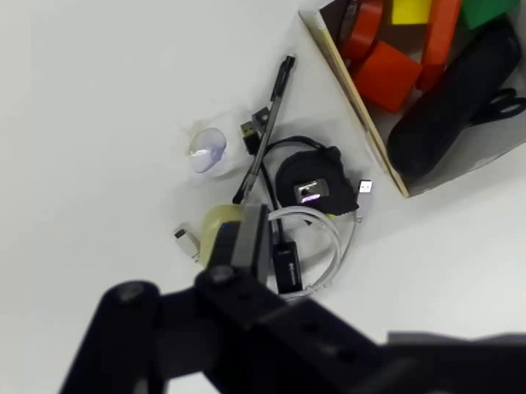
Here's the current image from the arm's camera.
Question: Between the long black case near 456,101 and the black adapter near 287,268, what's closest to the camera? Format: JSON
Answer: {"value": "long black case"}

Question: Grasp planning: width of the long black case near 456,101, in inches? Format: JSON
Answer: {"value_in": 1.8}

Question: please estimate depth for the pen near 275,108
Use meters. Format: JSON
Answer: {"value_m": 0.480}

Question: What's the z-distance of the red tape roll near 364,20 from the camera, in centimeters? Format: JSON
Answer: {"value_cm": 40.9}

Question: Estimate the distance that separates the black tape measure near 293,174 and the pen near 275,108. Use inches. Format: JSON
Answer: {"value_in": 2.6}

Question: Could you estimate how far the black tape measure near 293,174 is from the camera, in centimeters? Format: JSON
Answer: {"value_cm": 47.9}

